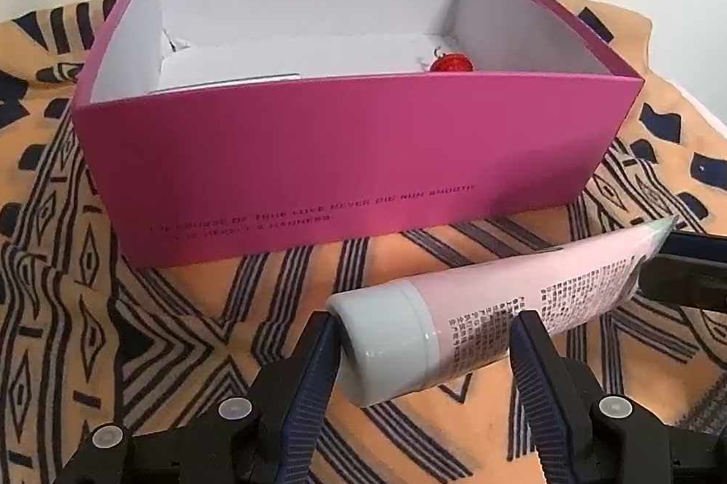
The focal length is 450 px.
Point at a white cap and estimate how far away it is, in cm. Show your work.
Position in the image: (390, 337)
Edges: (344, 351), (434, 331)
Span in pixels = sqrt((434 - 344)^2 + (351 - 331)^2) = 92 px
Actual span: about 2.4 cm
Depth = focal length * actual span / span in pixels = 450 * 2.4 / 92 = 11.7 cm
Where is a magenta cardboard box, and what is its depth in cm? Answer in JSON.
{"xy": [260, 99], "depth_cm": 16.3}
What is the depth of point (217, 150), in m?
0.173
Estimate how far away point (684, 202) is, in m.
0.334
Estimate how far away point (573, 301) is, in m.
0.141
